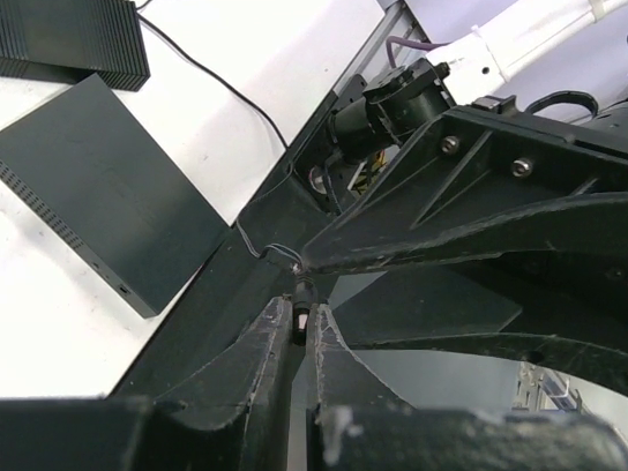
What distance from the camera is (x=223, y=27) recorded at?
1.655ft

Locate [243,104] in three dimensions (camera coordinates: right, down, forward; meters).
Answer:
(-0.070, -0.129, 0.499)

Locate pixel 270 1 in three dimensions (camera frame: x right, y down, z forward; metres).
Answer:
(-0.048, -0.259, 0.562)

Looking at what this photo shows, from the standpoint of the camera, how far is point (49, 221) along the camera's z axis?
1.124 feet

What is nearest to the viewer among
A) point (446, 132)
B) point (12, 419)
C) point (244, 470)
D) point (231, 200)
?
point (12, 419)

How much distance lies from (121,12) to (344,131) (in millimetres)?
246

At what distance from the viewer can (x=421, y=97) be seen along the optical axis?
1.541 feet

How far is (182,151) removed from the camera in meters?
0.438

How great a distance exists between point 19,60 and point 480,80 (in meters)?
0.373

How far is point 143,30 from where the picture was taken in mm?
439

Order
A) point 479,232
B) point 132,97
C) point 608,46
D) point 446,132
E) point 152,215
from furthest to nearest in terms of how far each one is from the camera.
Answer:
1. point 608,46
2. point 132,97
3. point 152,215
4. point 446,132
5. point 479,232

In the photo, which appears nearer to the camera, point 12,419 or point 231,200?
point 12,419

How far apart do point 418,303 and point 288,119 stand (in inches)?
15.33

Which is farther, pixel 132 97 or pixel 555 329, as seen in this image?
pixel 132 97

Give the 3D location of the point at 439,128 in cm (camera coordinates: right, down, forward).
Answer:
(4.7, -4.0, 18.7)

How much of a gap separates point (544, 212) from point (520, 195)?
0.021 m

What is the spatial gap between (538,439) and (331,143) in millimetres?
540

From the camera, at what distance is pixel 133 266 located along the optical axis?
35.8cm

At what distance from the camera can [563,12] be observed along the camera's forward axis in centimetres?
43.5

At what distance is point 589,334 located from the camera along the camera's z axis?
6.66 inches

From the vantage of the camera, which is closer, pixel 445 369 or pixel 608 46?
pixel 445 369

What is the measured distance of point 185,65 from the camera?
0.461 m

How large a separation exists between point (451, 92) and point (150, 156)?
0.276 m
